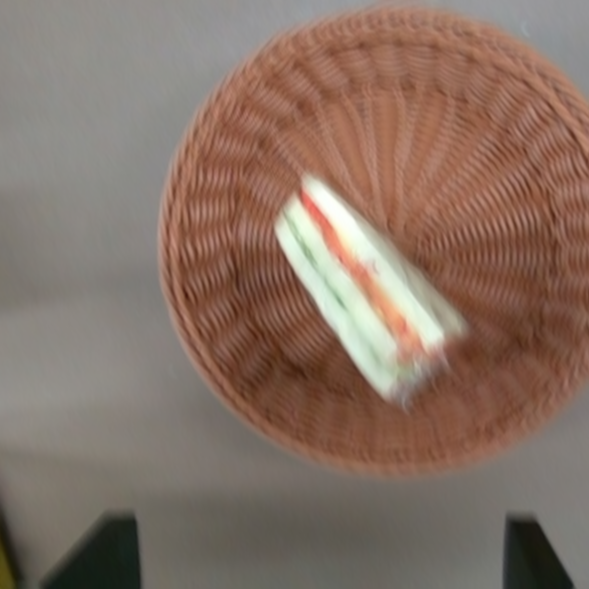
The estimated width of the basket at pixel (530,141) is 291 millimeters.
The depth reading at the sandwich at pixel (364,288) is 347 millimeters.
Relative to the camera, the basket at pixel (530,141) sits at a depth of 393 millimeters.
